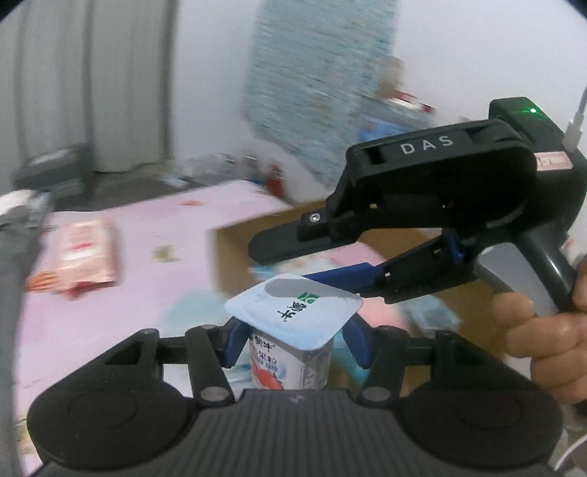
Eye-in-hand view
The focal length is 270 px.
- Work out how far the spot at 381,55 is from the spot at 78,214. Use cm.
= 120.1
- In terms of distance to the camera, which is greater: the spot at 433,77 or the spot at 381,55?
= spot at 381,55
- What distance is the spot at 184,159 from the camera at? Use cm.
= 195.4
- Looking at this photo, what's the depth of the spot at 247,133? Use cm.
= 199.2
- What is the depth value of the spot at 387,250? Use cm.
= 45.8
